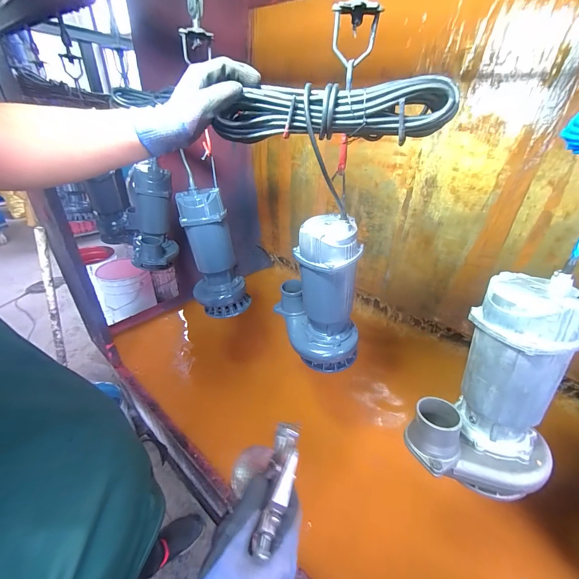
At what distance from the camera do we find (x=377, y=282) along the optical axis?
1494 mm

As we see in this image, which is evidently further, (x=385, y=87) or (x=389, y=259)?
(x=389, y=259)

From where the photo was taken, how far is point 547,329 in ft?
1.27

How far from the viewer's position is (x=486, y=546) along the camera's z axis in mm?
803

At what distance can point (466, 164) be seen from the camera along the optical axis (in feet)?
3.31

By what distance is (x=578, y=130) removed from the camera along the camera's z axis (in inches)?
16.25

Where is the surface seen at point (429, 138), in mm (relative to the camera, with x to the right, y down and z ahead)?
(519, -563, 1040)

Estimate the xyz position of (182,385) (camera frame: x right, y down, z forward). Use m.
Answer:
(-0.544, 0.491, 1.425)

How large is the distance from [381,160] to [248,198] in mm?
882

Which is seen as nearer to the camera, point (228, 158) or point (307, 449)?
point (307, 449)

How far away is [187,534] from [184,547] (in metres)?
0.04

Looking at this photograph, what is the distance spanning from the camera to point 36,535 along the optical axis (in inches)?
9.13

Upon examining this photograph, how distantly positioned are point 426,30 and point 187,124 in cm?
111.4

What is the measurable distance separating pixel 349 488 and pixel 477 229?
1029mm

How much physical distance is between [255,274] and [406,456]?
1404mm

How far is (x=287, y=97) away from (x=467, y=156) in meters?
0.88

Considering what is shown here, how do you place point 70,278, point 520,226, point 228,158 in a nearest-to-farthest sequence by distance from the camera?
point 520,226 → point 70,278 → point 228,158

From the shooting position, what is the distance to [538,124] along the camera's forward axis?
0.87m

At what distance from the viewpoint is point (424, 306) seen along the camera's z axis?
1.39 metres

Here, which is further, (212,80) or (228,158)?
(228,158)

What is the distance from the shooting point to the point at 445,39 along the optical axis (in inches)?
38.52

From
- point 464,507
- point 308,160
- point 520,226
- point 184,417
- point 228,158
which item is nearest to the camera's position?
point 464,507

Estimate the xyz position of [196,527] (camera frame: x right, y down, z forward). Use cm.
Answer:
(-37.1, 94.5, 111.1)
